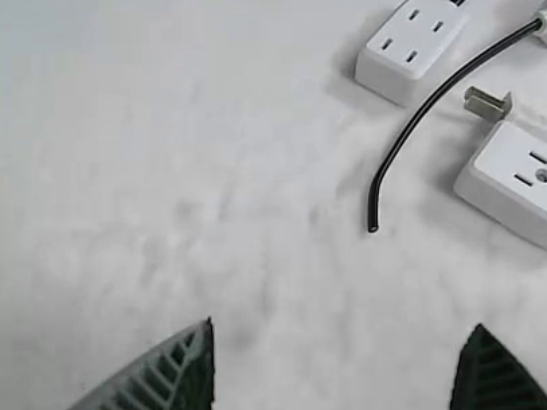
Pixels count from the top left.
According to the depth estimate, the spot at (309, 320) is 21.6 cm from the camera.
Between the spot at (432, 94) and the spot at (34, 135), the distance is 16.9 cm.
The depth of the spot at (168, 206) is 23.9 cm.
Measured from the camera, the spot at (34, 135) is 25.5 cm away.
